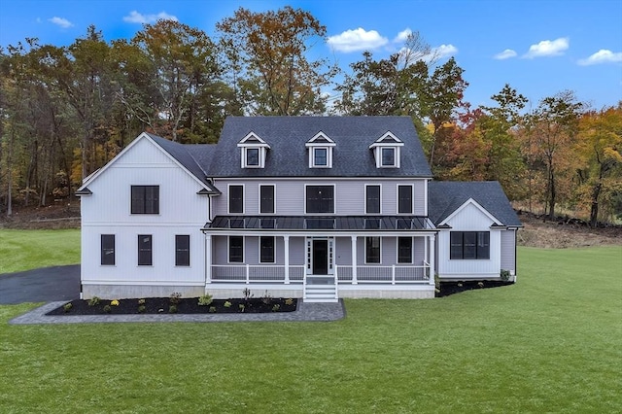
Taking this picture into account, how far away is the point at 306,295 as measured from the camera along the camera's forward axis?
19453mm

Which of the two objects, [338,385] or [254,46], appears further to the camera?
[254,46]

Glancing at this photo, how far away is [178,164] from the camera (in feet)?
65.8

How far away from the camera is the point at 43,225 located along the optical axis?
1736 inches

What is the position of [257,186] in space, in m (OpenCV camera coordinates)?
(-2.92, -1.13, 21.75)

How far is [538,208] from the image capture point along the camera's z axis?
5947 cm

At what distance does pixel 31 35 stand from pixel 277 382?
5473cm

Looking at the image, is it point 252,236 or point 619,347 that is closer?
point 619,347

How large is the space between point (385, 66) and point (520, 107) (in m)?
18.1

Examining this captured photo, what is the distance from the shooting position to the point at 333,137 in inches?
936

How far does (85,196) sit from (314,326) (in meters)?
13.6

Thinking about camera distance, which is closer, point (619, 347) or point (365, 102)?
point (619, 347)

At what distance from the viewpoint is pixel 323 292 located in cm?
1958

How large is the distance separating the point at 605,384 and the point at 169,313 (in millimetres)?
15630

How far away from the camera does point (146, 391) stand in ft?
32.8

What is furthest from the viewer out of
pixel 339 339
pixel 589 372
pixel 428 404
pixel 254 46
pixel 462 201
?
pixel 254 46

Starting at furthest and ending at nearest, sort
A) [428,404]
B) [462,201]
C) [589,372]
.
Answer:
[462,201] → [589,372] → [428,404]

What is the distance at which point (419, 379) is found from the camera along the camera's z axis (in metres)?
10.4

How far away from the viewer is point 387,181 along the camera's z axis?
851 inches

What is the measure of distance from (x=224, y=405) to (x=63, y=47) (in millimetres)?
51144

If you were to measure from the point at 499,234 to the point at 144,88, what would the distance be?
40521 millimetres

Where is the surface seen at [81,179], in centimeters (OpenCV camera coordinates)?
(-3059, -369, 5350)

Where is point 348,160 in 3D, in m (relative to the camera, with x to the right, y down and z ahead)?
(2.08, -2.57, 22.34)
